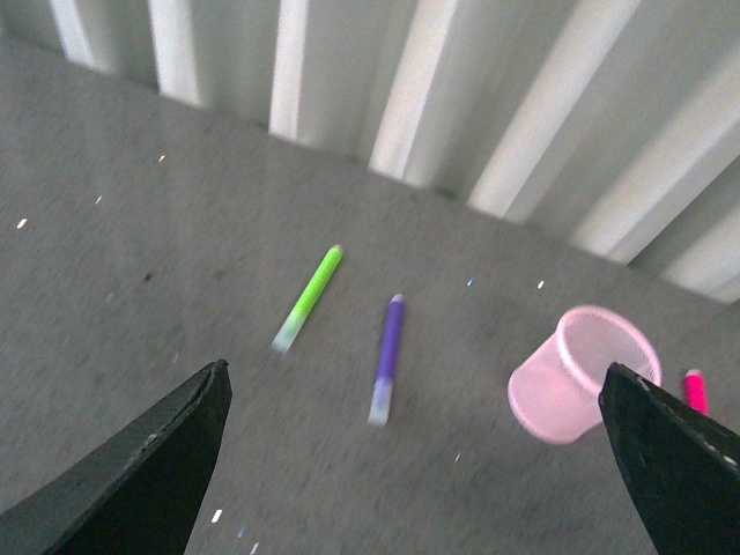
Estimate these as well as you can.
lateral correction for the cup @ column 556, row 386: Right
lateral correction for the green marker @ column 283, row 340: Left
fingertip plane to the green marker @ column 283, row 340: 252 mm
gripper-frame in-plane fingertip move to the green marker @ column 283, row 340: 85 mm left, 178 mm down
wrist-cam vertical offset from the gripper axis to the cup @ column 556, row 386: 187 mm down
